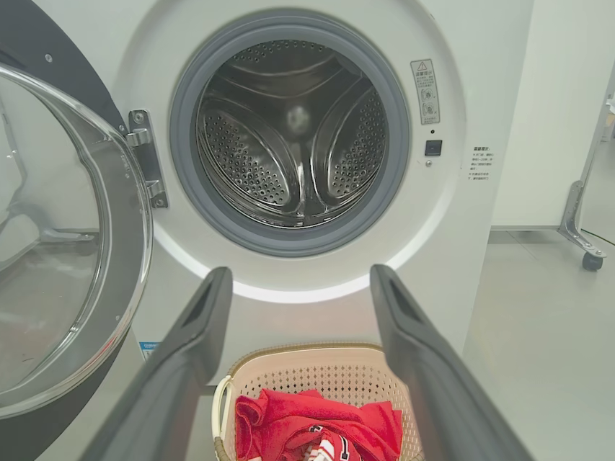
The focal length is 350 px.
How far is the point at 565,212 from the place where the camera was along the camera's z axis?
44.51 inches

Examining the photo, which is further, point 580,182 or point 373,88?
point 580,182

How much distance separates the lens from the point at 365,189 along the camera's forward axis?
471mm

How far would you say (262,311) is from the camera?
545mm

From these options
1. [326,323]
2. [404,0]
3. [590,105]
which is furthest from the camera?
[590,105]

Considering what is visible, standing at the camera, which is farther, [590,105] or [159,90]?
[590,105]

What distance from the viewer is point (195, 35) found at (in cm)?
42.2

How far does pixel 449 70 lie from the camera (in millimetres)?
401

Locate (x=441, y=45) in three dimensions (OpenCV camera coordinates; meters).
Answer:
(0.146, -0.202, 0.389)

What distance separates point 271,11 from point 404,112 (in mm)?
195

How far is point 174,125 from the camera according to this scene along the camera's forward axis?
46.3 centimetres

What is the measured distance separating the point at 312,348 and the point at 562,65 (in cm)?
103.5

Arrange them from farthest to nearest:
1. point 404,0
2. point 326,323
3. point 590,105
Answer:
point 590,105, point 326,323, point 404,0

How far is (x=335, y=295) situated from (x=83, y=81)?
1.353 ft

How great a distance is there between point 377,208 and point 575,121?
938 millimetres

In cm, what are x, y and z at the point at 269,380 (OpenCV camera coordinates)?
(-6.3, 24.6, 56.8)

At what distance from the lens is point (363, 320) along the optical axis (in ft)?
1.835

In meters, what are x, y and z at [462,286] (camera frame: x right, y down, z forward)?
(0.233, 0.084, 0.535)

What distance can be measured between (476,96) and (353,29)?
160 mm

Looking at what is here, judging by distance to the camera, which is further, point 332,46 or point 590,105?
point 590,105

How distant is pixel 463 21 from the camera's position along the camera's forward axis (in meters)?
0.374

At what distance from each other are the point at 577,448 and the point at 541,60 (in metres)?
0.942

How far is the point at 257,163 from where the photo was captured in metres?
0.515
